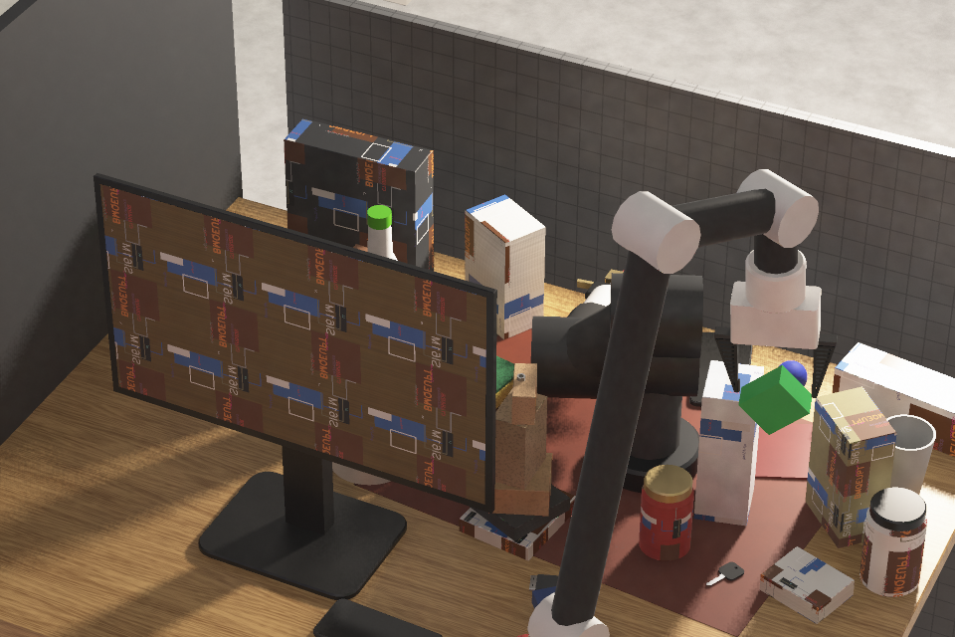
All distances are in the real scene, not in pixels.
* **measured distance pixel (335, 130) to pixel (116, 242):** 0.47 m.
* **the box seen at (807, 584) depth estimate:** 3.32 m.
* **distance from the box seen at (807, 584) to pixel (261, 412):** 0.68 m.
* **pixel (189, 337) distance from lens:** 3.31 m.
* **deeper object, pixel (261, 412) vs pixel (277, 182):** Pixel (277, 182).
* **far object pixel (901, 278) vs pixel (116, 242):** Pixel (901, 278).
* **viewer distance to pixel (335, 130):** 3.65 m.
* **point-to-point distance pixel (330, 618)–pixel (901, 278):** 1.01 m.
